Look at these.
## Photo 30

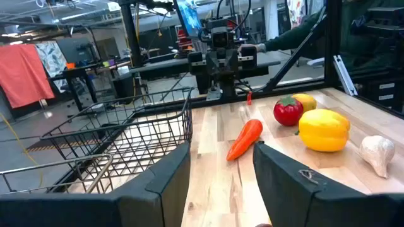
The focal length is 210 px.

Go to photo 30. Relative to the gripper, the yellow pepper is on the right.
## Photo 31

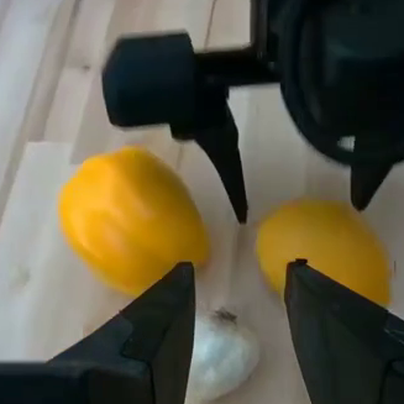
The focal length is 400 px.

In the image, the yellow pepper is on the left.
